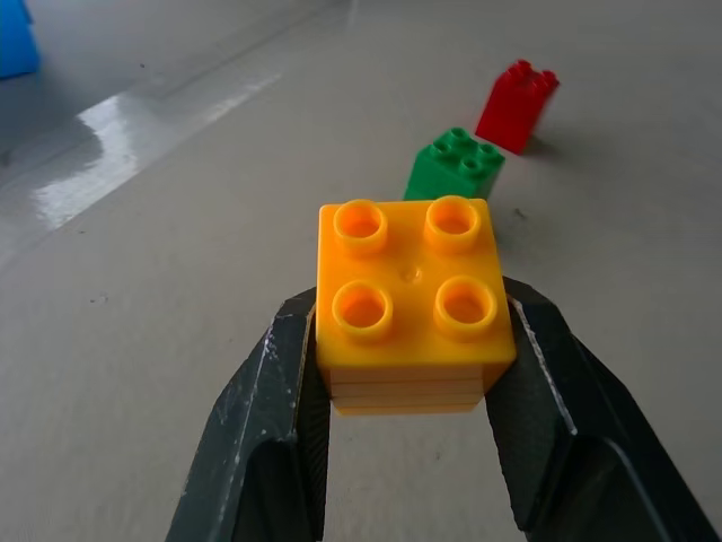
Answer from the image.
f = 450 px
Next, the distance between pixel (51, 244) and pixel (408, 166).
A: 9.4 cm
B: 15.8 cm
-> B
Next, the distance between the green cube seen at (455, 165) and the red cube seen at (514, 105).
A: 5.1 cm
B: 3.3 cm
C: 8.0 cm
D: 2.1 cm
-> C
Next, the distance between the yellow cube seen at (411, 303) and pixel (63, 400).
A: 11.8 cm
B: 20.2 cm
C: 6.9 cm
-> A
Next, the distance between pixel (308, 471) and pixel (379, 387).
A: 0.6 cm
B: 2.2 cm
C: 4.2 cm
D: 1.2 cm
-> B
